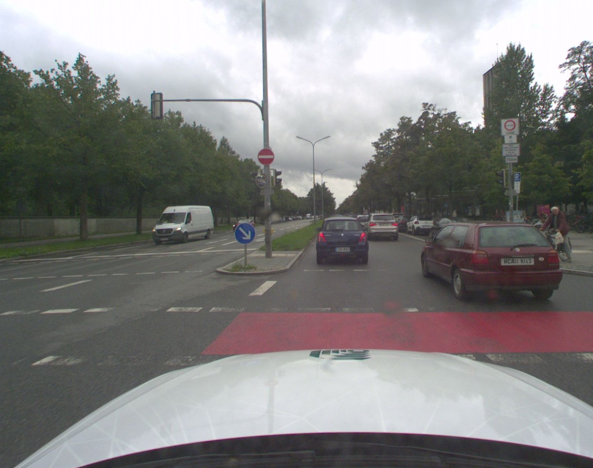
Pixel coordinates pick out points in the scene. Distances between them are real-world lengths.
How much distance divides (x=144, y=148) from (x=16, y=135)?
7.55 meters

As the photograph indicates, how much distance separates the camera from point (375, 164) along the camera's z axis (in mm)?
46040

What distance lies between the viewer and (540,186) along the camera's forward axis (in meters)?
24.8

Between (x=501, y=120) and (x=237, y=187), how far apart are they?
46951mm

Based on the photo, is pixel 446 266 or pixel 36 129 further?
pixel 36 129

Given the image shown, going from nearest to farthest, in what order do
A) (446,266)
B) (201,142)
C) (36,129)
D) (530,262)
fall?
1. (530,262)
2. (446,266)
3. (36,129)
4. (201,142)

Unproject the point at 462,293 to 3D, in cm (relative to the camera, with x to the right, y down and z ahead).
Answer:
(282, 98, 593)

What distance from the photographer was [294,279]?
8961 mm

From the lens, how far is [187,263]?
13.2m

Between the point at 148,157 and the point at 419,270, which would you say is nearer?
the point at 419,270

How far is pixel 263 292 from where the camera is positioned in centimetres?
744

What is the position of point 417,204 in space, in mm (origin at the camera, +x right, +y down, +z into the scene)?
(23084, -5395, 66053)

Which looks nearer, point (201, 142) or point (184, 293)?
point (184, 293)

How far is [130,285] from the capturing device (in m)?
8.97

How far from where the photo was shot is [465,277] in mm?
5834

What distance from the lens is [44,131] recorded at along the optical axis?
24.9 metres

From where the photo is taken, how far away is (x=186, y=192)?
4105cm

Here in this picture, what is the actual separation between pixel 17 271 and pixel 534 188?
1171 inches

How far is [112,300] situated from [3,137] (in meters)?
21.8

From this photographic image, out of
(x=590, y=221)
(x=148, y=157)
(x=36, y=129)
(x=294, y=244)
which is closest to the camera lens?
(x=294, y=244)

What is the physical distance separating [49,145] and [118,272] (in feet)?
65.0

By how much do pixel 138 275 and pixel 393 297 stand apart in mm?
7401

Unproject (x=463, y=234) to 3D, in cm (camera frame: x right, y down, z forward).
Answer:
(306, 1, 631)
